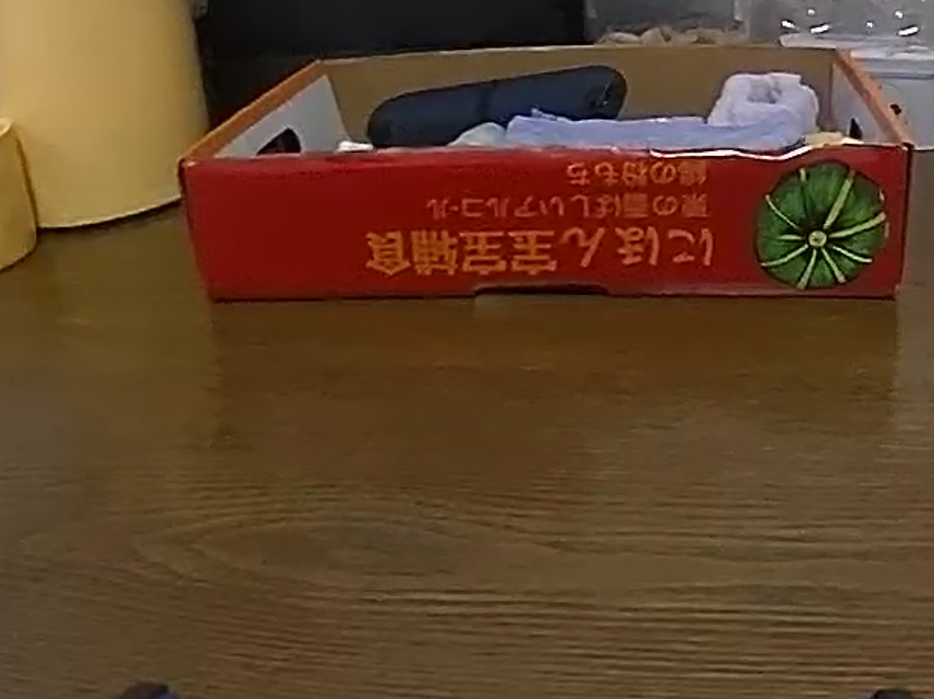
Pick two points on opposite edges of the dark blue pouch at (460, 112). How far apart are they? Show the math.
Real size ≈ 14.3 cm
Edges: (365, 128), (625, 87)
Size in the image = √((625 - 365)² + (128 - 87)²) = 263 px
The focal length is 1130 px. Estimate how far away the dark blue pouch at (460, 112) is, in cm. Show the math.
Depth = focal length · real size / size in the image = 1130 · 14.3 / 263 = 61.4 cm
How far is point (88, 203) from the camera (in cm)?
63.3
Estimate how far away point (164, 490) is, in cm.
38.3
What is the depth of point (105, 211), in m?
0.64
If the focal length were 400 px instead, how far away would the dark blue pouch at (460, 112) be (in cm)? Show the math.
Depth = focal length · real size / size in the image = 400 · 14.3 / 263 = 21.7 cm
